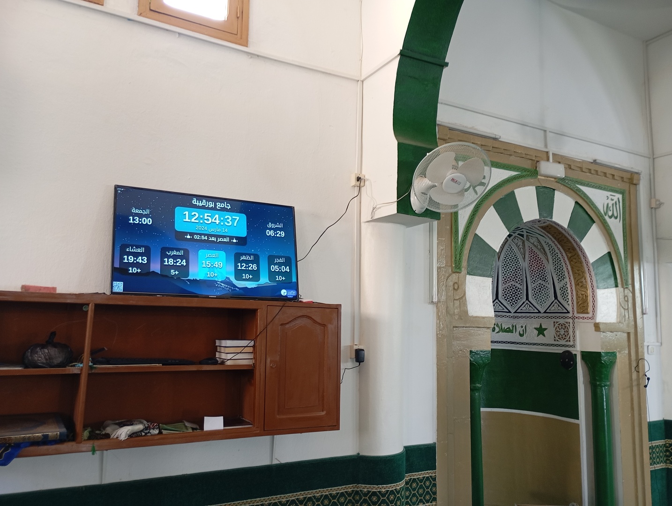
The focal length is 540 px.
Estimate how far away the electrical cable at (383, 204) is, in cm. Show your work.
Edges: (370, 214), (411, 186)
Actual span ≈ 29.7 cm
Span in the image = √((411 − 370)² + (214 − 186)²) = 50 px
Depth = focal length × actual span / span in the image = 540 × 29.7 / 50 = 320.8 cm
